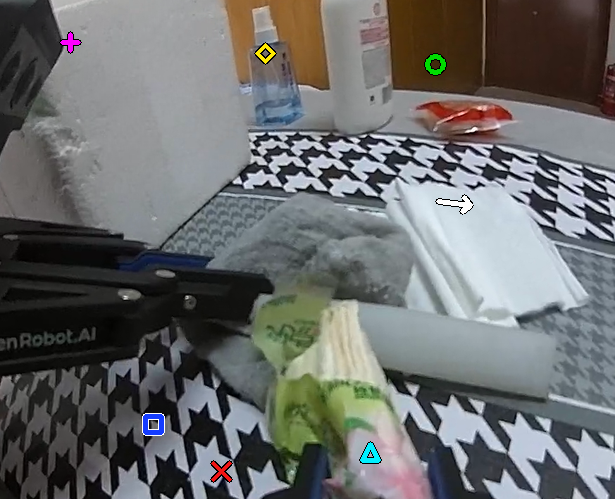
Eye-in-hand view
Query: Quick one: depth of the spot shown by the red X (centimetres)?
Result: About 12.9 cm.
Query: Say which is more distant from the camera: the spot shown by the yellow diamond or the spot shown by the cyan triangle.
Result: The spot shown by the yellow diamond.
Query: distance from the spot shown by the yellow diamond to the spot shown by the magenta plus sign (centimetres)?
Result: About 25.5 cm.
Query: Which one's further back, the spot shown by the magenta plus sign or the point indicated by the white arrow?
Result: The point indicated by the white arrow.
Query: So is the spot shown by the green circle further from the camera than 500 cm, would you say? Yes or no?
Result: No.
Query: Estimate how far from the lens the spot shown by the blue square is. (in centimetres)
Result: About 15.1 cm.
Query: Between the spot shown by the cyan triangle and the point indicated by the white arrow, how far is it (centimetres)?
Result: About 17.6 cm.
